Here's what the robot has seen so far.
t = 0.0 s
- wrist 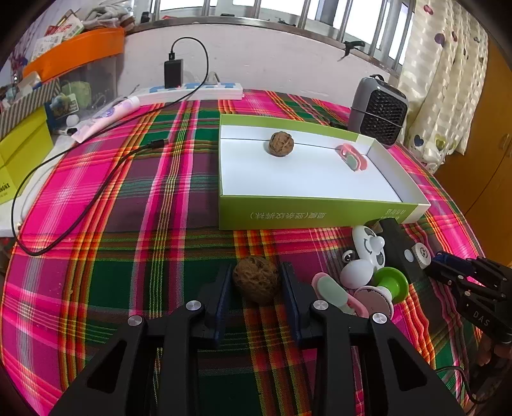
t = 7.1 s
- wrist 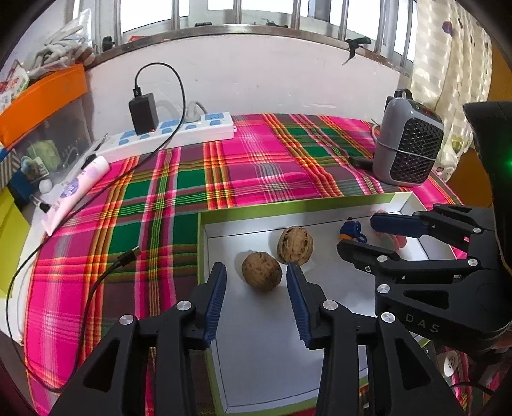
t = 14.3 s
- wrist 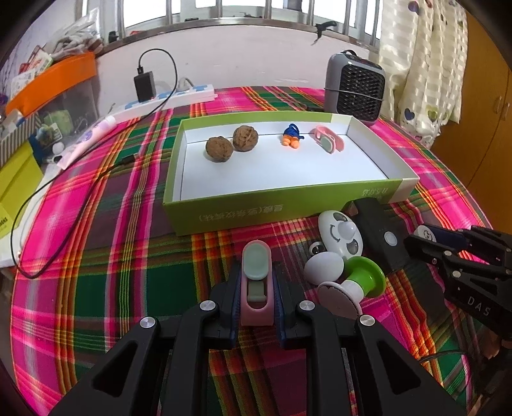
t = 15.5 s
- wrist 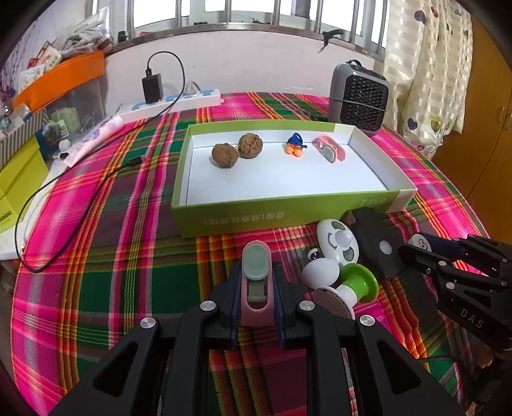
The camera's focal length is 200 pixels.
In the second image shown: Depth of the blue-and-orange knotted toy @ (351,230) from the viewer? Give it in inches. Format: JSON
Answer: {"answer_in": 6.4}
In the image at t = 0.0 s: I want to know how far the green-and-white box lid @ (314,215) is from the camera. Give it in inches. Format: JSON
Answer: {"answer_in": 5.7}
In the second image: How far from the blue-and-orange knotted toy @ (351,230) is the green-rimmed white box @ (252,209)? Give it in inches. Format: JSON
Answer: {"answer_in": 3.5}
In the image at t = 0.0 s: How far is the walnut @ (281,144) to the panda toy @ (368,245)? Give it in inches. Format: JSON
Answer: {"answer_in": 5.5}
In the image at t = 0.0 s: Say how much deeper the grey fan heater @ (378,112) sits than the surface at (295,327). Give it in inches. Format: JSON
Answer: {"answer_in": 7.7}
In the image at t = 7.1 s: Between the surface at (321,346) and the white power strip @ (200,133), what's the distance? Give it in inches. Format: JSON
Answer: {"answer_in": 12.3}
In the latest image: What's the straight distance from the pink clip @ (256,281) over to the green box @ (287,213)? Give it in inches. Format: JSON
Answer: {"answer_in": 2.5}
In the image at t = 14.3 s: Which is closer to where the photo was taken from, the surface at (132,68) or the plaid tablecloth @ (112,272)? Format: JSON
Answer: {"answer": "plaid tablecloth @ (112,272)"}
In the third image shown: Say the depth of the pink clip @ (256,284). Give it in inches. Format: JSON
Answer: {"answer_in": 4.0}
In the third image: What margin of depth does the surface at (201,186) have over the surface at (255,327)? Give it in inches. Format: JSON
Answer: {"answer_in": 2.8}
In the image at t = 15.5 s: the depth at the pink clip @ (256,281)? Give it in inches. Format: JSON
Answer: {"answer_in": 4.1}
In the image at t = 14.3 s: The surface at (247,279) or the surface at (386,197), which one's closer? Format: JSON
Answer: {"answer": "surface at (247,279)"}
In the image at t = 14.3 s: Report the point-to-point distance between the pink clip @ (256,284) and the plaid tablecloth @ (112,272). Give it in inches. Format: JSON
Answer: {"answer_in": 4.5}
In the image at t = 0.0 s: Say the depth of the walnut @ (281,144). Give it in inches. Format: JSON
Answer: {"answer_in": 8.2}
